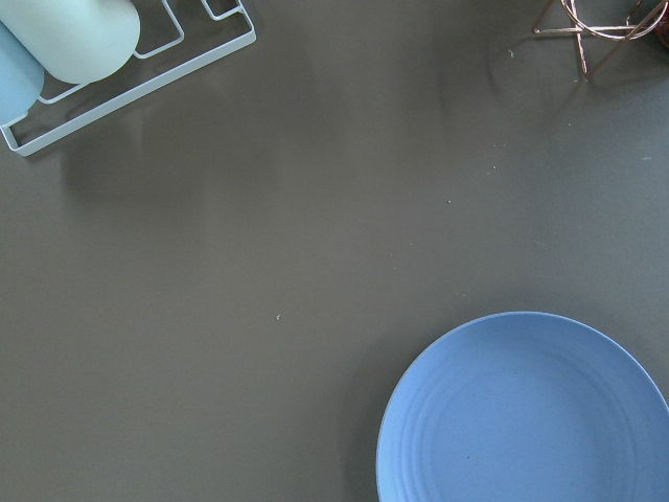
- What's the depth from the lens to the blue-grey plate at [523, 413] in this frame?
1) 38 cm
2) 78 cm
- 1
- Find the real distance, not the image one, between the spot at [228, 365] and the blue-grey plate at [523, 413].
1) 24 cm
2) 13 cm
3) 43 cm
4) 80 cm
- 1
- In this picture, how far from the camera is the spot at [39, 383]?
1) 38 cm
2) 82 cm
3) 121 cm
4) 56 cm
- 1
